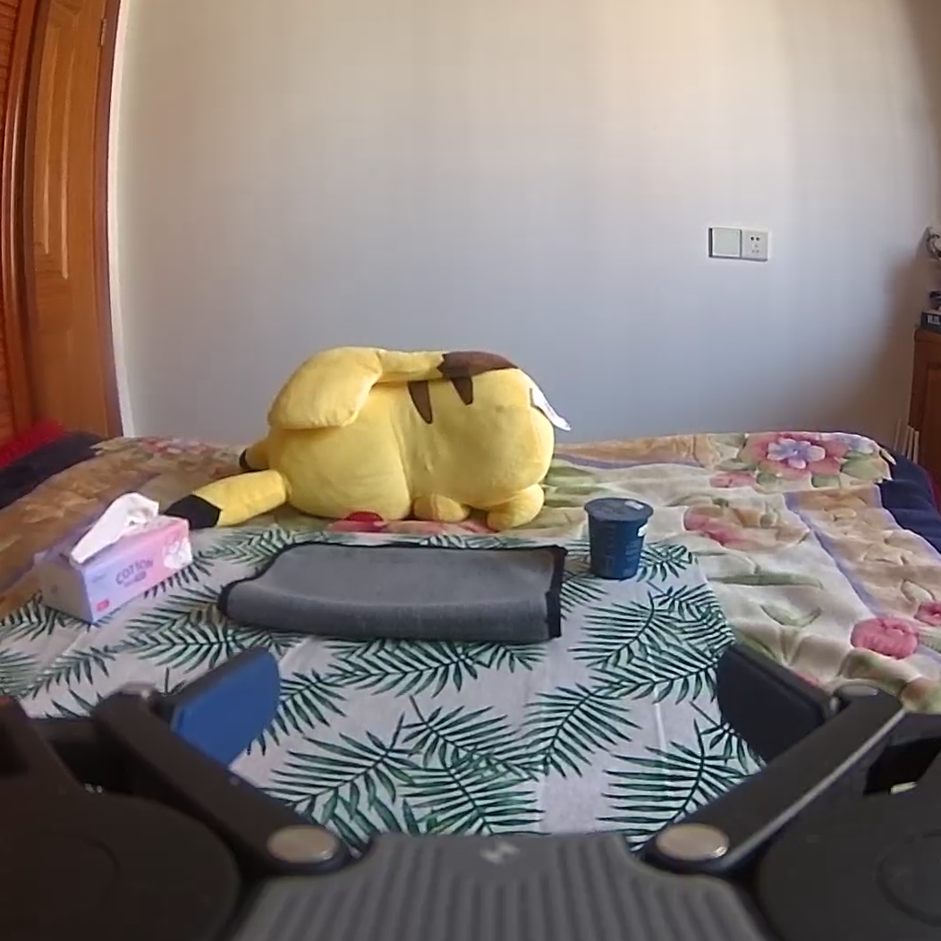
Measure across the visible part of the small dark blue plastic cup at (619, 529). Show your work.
True span ≈ 8.0 cm
Opposite edges: (619, 497), (619, 579)
Span in pixels = 579 − 497 = 82 px
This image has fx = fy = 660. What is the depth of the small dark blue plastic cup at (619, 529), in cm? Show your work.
Distance from the camera = focal length × true span ÷ span in pixels = 660 × 8.0 ÷ 82 = 64.4 cm
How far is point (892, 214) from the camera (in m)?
1.550
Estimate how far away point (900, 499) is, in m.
0.886
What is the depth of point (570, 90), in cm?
155.4
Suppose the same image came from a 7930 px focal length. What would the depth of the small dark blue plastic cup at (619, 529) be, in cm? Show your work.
Distance from the camera = focal length × true span ÷ span in pixels = 7930 × 8.0 ÷ 82 = 773.7 cm
